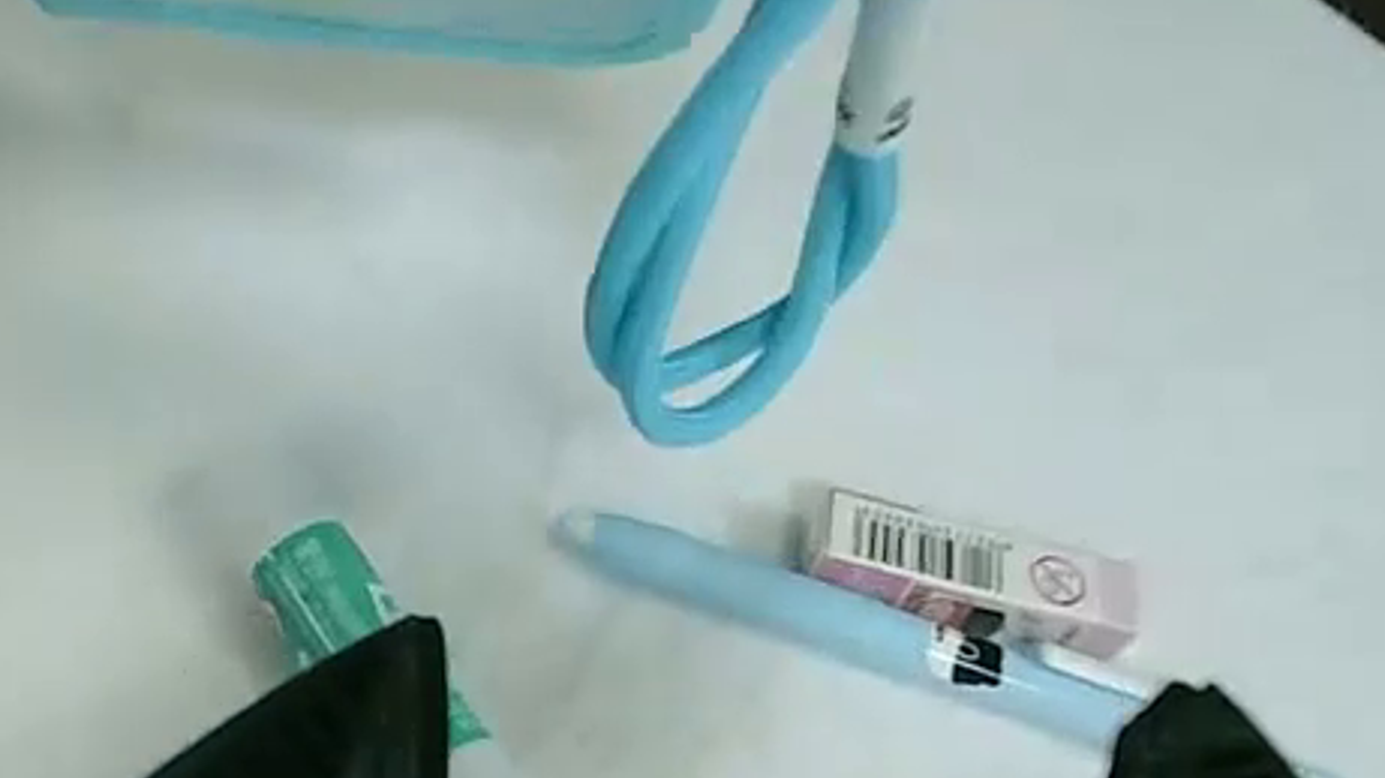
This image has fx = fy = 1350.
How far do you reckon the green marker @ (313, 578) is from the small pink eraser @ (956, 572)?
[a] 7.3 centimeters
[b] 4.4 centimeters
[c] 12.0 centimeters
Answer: c
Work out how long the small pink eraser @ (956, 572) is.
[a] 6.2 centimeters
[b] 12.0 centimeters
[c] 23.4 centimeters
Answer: a
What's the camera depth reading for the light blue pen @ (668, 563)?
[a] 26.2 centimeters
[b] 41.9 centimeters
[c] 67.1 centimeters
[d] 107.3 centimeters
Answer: a
